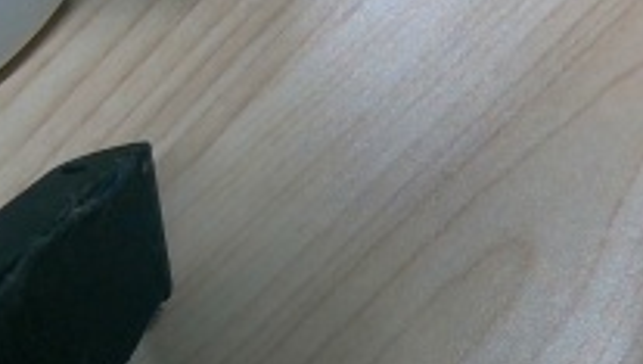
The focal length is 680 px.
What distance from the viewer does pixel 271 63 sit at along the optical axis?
120mm

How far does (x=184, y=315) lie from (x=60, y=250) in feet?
0.110

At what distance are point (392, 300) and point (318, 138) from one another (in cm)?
3.0

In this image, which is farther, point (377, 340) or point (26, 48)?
point (26, 48)

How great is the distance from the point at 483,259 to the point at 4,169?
78mm

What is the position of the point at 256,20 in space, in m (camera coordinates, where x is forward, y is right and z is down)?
(0.124, -0.011, -0.029)

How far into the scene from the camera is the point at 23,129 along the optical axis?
11.9cm

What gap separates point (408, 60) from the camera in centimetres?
11.7

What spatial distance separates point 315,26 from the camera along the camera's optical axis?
122mm

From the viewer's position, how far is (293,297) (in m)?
0.102

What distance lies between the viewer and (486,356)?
3.74 inches

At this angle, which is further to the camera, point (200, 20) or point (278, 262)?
point (200, 20)

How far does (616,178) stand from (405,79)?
1.53 inches

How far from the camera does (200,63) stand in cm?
12.1

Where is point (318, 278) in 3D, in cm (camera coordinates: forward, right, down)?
(10.3, 0.0, 1.5)

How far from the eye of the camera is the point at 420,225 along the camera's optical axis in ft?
0.342

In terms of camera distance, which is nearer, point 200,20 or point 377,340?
point 377,340

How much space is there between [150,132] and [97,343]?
0.153 feet

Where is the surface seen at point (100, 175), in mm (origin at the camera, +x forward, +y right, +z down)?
(83, -26, -1)

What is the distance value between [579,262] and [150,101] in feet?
0.247

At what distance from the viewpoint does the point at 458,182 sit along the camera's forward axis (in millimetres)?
107
